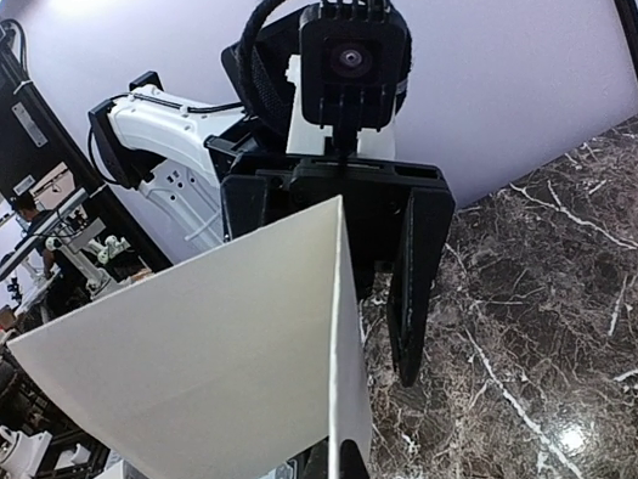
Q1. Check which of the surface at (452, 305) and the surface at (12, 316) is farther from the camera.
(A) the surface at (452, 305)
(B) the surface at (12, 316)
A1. B

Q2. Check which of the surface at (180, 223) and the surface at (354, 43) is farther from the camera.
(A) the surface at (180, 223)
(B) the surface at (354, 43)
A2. A

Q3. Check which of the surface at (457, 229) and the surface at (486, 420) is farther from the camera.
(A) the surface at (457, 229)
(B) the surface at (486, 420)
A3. A

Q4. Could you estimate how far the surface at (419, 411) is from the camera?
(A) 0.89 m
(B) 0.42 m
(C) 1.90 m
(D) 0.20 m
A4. B

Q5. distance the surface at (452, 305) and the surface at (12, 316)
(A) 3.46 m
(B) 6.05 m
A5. A

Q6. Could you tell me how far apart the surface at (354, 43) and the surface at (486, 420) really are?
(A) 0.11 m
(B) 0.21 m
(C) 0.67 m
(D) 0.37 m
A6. D

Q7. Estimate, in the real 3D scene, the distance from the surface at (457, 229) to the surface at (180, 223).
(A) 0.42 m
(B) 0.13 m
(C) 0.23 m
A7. A

